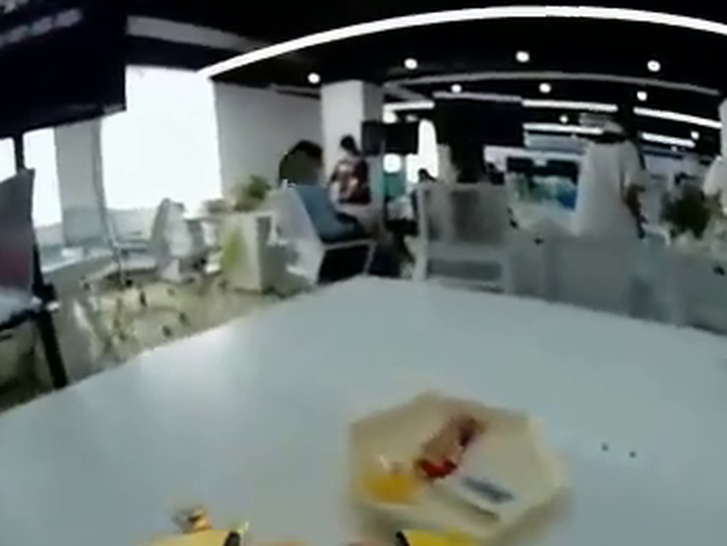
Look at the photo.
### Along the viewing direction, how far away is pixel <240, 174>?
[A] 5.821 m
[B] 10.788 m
A

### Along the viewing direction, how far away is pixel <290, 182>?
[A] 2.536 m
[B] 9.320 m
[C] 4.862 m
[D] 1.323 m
A

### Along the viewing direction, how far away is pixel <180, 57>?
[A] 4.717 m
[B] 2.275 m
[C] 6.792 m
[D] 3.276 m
A

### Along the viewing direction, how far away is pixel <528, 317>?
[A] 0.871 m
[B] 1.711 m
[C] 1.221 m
A

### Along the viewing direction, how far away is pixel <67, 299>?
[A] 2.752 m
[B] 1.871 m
B

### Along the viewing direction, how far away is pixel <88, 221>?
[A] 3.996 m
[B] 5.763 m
A

